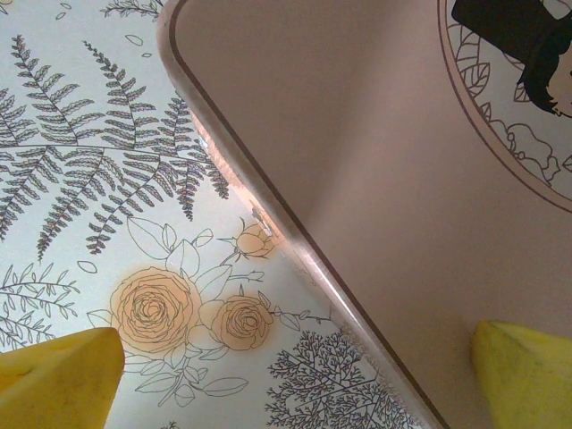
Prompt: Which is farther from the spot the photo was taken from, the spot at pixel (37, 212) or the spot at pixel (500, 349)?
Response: The spot at pixel (37, 212)

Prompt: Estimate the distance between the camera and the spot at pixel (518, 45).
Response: 0.104 m

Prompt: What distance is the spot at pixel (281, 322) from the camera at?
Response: 0.170 m

